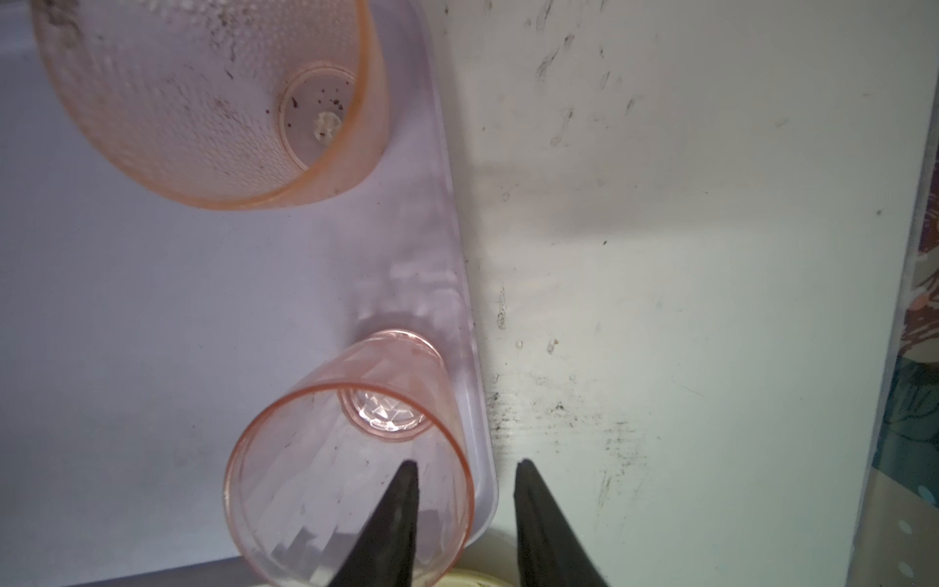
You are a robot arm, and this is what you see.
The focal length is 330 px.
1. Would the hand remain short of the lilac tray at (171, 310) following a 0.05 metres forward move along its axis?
yes
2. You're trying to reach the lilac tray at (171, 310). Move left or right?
left
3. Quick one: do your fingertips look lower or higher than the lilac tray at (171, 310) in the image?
lower
